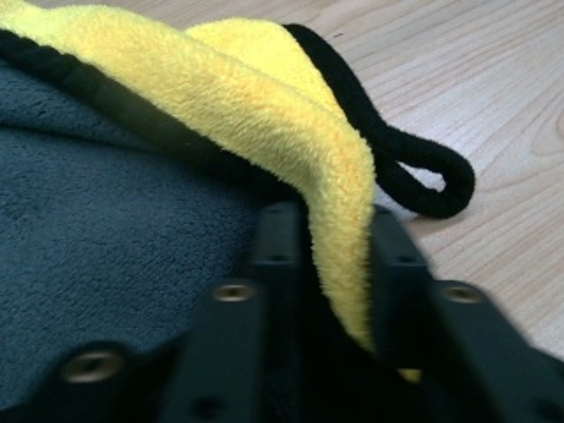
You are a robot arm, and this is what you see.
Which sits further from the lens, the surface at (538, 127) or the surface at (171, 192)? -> surface at (538, 127)
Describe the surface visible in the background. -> It is a light-coloured surface with a wood grain pattern.
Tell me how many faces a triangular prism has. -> A triangular prism has five faces.
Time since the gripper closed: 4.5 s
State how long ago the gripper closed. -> The gripper closed 4.5 seconds ago.
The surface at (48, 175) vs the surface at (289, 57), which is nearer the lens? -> surface at (48, 175)
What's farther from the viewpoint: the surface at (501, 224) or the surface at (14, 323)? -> surface at (501, 224)
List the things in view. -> A yellow and dark blue-grey cloth with black edging and a loop, a black gripper, and a light wooden surface are in view.
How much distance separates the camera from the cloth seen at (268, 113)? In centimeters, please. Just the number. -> 9.1
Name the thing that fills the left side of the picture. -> A fuzzy two-sided cloth
